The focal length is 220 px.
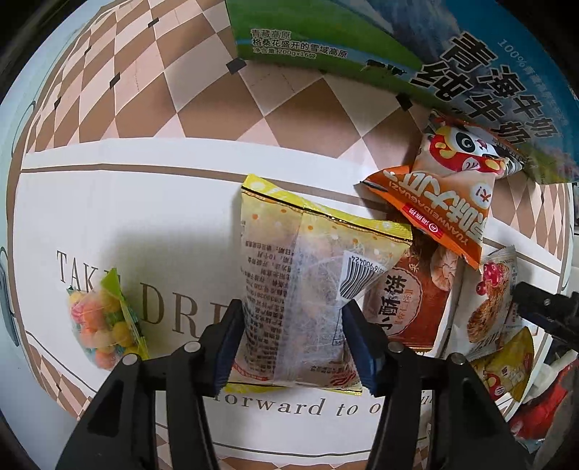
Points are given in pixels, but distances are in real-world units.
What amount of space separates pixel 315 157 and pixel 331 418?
205 millimetres

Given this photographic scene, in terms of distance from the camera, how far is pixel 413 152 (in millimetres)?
138

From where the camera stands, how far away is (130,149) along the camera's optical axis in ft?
0.415

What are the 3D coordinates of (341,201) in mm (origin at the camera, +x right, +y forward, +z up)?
(32, 137, 28)

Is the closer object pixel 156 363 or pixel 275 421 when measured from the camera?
pixel 156 363

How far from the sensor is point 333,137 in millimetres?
135

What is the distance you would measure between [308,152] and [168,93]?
123 mm

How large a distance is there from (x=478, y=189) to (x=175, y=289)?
0.205 meters

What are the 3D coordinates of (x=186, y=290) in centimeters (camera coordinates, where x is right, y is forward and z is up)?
(-7.0, 13.7, -3.0)

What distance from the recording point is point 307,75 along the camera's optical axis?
0.131 metres

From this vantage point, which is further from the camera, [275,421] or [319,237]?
[275,421]

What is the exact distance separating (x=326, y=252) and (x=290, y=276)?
0.020 meters

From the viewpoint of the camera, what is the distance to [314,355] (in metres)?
0.111

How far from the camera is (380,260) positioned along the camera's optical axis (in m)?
0.107

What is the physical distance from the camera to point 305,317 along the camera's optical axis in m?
0.107

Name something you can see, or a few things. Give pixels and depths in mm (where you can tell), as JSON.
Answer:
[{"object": "yellow-edged snack packet", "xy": [300, 289], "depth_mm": 104}, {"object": "milk carton box", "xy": [470, 54]}, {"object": "tablecloth", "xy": [144, 217], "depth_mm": 131}]

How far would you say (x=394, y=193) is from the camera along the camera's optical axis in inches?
4.88
